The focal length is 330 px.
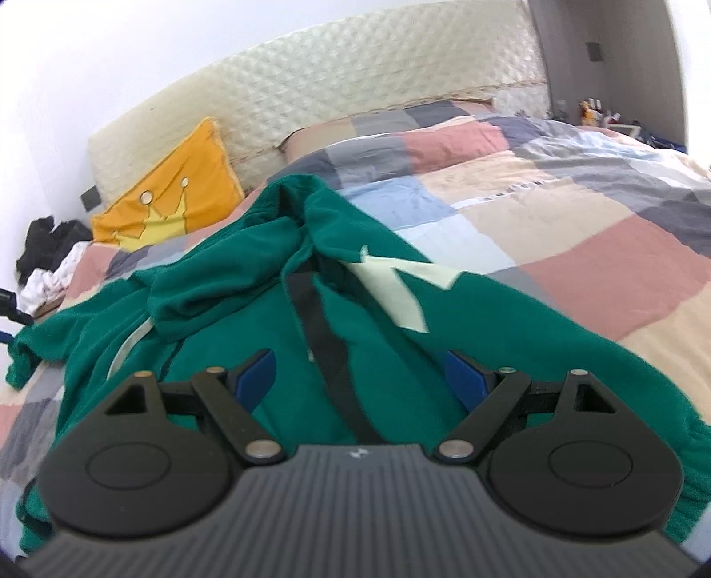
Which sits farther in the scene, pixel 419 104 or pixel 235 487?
pixel 419 104

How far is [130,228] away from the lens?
0.91 metres

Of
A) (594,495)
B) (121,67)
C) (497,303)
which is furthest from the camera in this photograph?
(121,67)

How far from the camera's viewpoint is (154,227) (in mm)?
882

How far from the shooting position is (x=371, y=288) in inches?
10.91

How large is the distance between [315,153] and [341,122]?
0.903 ft

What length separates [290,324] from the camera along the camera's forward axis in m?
0.35

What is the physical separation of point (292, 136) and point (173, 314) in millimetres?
783

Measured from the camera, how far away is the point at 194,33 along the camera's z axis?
85.8 cm

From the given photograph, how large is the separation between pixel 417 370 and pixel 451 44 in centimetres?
116.2

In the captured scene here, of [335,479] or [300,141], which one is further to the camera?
[300,141]

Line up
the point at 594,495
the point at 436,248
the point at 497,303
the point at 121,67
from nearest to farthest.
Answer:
the point at 594,495 < the point at 497,303 < the point at 436,248 < the point at 121,67

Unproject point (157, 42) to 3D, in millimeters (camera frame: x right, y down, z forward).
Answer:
(-783, -896, 843)

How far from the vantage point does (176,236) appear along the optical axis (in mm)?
860

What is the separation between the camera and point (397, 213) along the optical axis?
59.3 centimetres

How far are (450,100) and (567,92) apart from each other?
23.91 inches

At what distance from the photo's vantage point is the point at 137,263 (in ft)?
2.47

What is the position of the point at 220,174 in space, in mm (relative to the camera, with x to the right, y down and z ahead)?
(-437, -312, 928)

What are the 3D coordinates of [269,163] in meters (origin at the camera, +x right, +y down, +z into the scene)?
(-0.310, -0.378, 1.047)

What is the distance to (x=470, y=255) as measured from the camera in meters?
0.41

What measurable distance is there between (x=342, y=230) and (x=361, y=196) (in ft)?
1.08

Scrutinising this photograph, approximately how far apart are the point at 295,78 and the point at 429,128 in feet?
1.71
